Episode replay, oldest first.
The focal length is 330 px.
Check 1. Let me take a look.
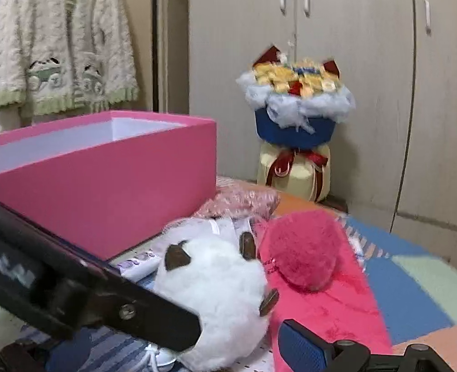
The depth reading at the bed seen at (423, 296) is 28.1 cm.
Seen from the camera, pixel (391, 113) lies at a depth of 88.3 cm.
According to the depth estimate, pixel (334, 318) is 22.0 cm from the camera.
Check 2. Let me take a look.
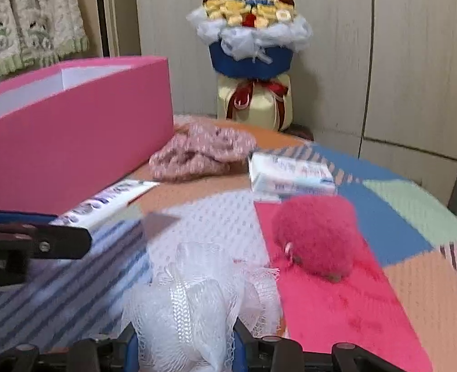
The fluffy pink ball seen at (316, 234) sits 21.3 cm from the camera.
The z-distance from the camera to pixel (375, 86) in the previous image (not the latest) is 88.1 cm.
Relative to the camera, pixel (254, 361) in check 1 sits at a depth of 19.5 cm.
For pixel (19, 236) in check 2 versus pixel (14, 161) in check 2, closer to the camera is pixel (19, 236) in check 2.
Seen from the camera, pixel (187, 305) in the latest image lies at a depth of 11.5 cm.
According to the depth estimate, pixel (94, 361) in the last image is 7.1 cm from the camera.
